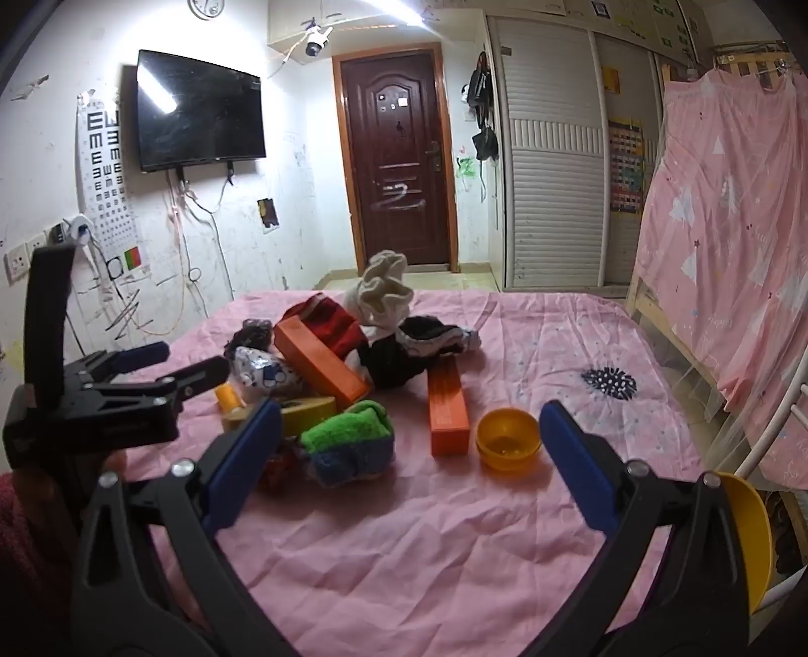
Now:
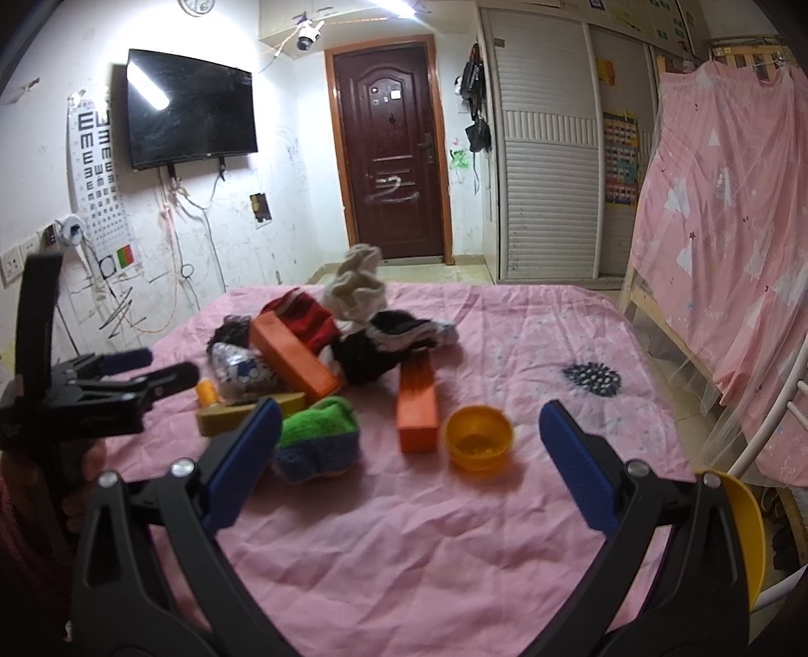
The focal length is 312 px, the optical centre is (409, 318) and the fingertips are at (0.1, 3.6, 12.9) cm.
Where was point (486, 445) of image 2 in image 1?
[514, 446]
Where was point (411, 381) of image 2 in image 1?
[440, 385]
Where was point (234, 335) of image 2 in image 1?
[255, 339]
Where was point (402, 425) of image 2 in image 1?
[435, 428]
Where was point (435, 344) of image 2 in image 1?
[461, 349]
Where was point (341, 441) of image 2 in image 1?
[377, 444]
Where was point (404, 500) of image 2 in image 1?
[439, 501]
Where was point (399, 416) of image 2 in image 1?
[432, 419]
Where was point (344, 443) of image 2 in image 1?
[380, 447]
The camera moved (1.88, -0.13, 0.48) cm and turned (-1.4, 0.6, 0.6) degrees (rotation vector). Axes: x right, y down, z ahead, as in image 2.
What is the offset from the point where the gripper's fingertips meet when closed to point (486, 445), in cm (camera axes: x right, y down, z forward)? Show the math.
In image 1: (514, 446)
Lens distortion: too large to triangulate
Depth ≈ 18.1 cm
Right of the camera ≈ 4.8 cm
Down from the camera ≈ 8.0 cm
From the fingertips = (right, down, depth) - fingertips = (4.8, 8.0, 18.1) - (0.1, 3.6, 12.9) = (4.7, 4.4, 5.2) cm
If I closed now, would that point be between the fingertips? no
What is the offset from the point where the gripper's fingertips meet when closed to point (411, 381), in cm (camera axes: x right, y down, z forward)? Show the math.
In image 1: (440, 385)
Lens distortion: small
Corrected for the turn = (440, 385) rotated by (1.4, -0.6, -0.6) degrees = (437, 377)
Parallax in x = 437 - 411 = 26 px
Pixels from centre = 437 - 409 = 28 px
Depth = (focal length × move right - pixels from centre × move ahead) / parallax = (312 × 1.88 - 28 × 0.48) / 26 = (586.56 - 13.44) / 26 = 573.12 / 26 = 22.0 cm
Right of the camera = (x - centre x) × depth / focal length = (411 - 409) × 22.0 / 312 = 0.1 cm
Down from the camera = (y - centre y) × depth / focal length = (381 - 318) × 22.0 / 312 = 4.4 cm
From the fingertips = (right, down, depth) - fingertips = (0.1, 4.4, 22.0) - (0.1, 3.6, 12.9) = (0.0, 0.8, 9.1) cm
If I closed now, would that point be between the fingertips? no
